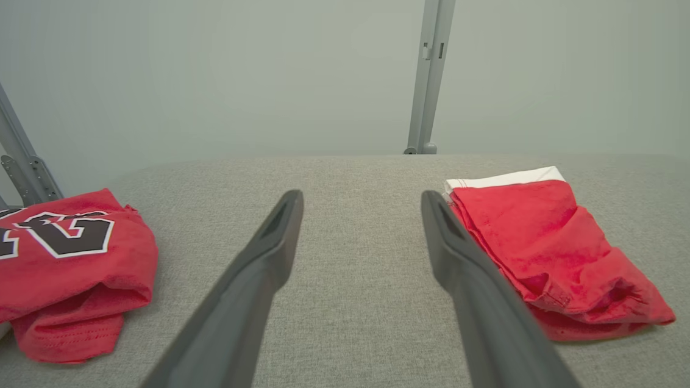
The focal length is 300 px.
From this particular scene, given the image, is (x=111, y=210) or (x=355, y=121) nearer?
(x=111, y=210)

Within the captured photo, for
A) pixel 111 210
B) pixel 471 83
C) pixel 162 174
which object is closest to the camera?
pixel 111 210

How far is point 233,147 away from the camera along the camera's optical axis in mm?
770

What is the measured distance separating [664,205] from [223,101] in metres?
0.82

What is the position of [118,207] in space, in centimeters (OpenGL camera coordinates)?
(-22.9, -1.3, -30.2)

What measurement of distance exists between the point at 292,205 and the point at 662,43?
42.52 inches

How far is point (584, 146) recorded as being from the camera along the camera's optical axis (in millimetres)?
837

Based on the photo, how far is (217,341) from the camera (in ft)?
0.20

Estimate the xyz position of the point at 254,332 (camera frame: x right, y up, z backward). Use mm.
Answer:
(-21, -32, -69)

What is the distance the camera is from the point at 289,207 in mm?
95

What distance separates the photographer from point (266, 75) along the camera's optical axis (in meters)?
0.68

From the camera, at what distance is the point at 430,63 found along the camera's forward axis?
694mm

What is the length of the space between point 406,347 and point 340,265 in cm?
9.1

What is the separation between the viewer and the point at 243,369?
2.53 inches

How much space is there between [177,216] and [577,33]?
2.996ft

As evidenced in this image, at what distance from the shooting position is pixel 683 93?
755 millimetres

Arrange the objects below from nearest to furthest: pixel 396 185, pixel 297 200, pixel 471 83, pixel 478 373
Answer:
pixel 478 373, pixel 297 200, pixel 396 185, pixel 471 83

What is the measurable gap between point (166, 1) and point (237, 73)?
18.6 cm

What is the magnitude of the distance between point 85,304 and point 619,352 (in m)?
0.40

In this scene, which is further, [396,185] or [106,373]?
[396,185]

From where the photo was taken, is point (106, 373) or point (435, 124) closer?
point (106, 373)

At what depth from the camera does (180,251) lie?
296 mm

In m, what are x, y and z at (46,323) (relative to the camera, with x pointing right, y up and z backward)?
(-0.201, -0.087, -0.197)
